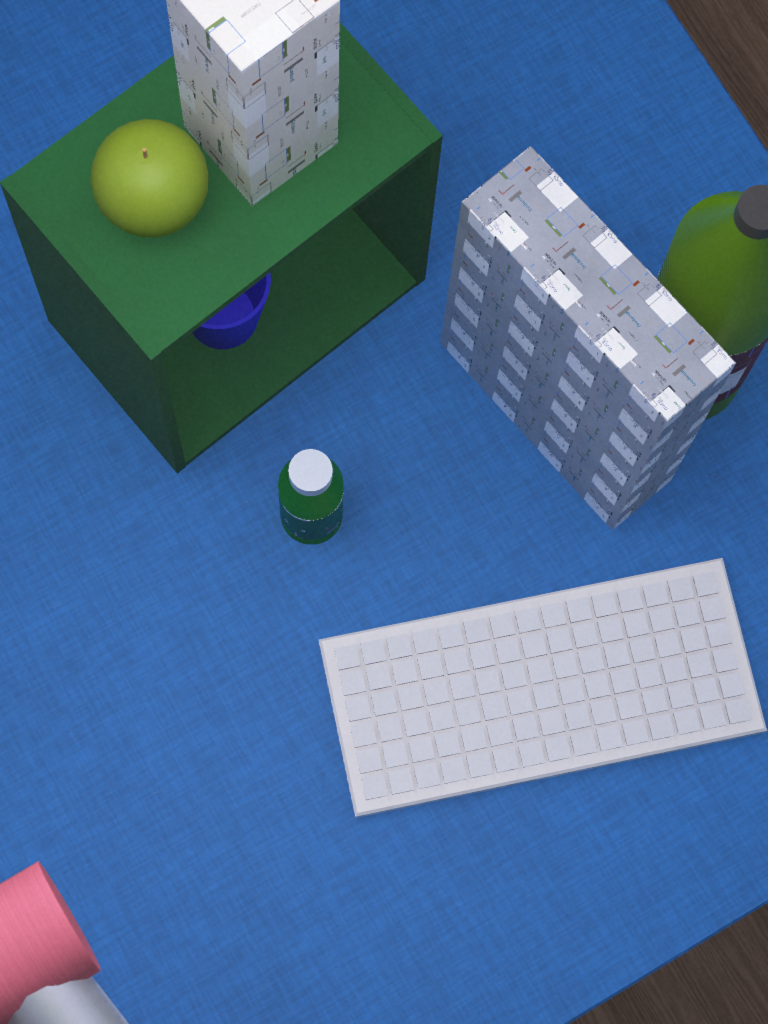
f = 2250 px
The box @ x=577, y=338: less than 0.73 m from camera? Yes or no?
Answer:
no
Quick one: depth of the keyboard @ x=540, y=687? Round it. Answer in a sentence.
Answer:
The camera sees the keyboard @ x=540, y=687 at a depth of 1.6 m.
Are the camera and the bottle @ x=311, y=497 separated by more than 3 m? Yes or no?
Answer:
no
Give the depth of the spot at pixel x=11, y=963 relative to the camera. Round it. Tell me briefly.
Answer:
The spot at pixel x=11, y=963 sits 1.0 m from the camera.
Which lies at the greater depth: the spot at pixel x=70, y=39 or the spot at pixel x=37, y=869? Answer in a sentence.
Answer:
Of the pair the spot at pixel x=70, y=39 and the spot at pixel x=37, y=869, the one farther out is the spot at pixel x=70, y=39.
